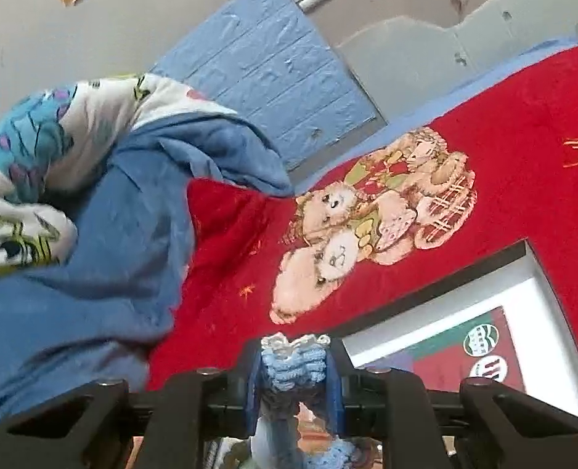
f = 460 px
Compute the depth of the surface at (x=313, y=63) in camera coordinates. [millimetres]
around 968 mm
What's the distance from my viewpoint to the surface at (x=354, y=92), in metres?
around 0.986 m
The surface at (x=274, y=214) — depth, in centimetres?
around 80.5 cm
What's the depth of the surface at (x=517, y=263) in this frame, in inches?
around 13.4 in
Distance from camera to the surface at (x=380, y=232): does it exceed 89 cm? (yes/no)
no
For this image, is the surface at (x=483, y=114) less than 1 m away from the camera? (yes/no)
yes
